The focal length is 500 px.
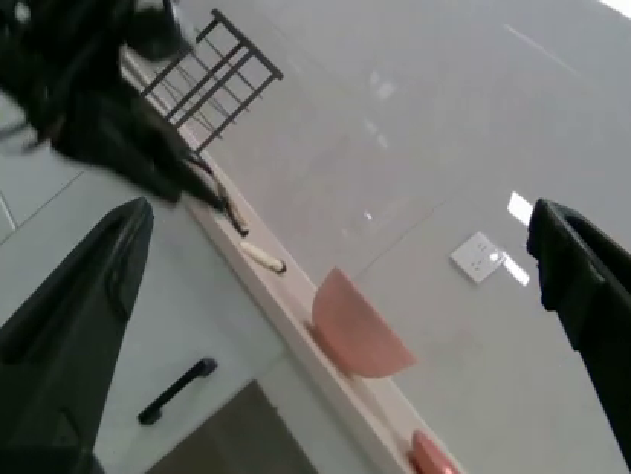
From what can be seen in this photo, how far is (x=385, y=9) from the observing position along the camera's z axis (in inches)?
55.44

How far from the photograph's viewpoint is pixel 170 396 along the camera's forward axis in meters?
0.530

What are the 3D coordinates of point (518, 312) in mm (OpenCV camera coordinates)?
(418, 157, 1040)

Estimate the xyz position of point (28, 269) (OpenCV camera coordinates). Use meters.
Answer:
(-0.402, 0.046, 0.689)

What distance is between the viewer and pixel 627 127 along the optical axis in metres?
1.051

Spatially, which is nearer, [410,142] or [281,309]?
[281,309]

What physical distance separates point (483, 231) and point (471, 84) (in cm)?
39.2

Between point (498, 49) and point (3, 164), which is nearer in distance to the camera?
point (3, 164)

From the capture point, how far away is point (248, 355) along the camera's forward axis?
541mm

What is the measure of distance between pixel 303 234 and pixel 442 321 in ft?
1.307

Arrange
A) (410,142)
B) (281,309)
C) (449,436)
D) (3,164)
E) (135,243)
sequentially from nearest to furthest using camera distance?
(135,243)
(281,309)
(3,164)
(449,436)
(410,142)

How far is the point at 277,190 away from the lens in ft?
4.353

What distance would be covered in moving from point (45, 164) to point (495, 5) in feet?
3.647

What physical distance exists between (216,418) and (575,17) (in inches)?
46.06

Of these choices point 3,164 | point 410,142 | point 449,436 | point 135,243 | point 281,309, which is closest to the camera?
point 135,243

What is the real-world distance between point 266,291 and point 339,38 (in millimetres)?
1091

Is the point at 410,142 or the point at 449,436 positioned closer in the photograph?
the point at 449,436

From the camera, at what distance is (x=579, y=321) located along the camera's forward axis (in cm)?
9.9

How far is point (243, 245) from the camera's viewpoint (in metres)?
0.590

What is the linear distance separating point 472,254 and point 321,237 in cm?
35.9

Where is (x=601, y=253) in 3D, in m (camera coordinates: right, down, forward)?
(0.057, 0.003, 0.100)

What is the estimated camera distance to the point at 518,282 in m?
1.061

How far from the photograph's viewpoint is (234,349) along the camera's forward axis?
0.548 meters
